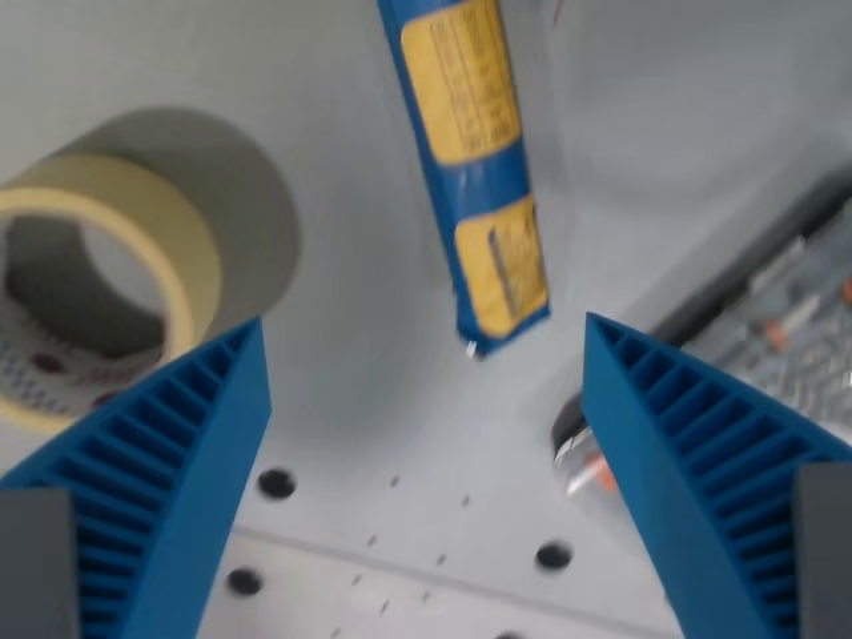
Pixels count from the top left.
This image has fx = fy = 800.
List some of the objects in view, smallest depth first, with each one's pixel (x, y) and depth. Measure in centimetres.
1. blue and yellow packet: [453, 65]; 27.3 cm
2. beige masking tape roll: [47, 384]; 31.8 cm
3. clear plastic case: [790, 338]; 33.1 cm

